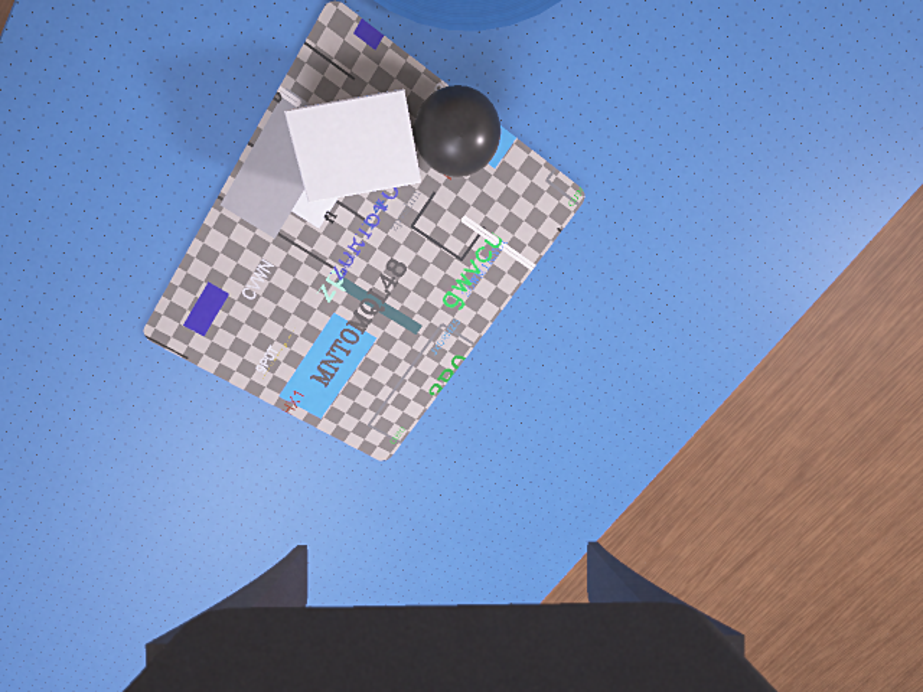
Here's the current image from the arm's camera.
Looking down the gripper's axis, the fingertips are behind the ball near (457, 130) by 0.202 m.
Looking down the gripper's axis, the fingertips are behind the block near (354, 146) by 0.205 m.
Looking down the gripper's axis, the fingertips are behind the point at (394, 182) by 0.215 m.
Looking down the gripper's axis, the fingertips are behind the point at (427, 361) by 0.323 m.
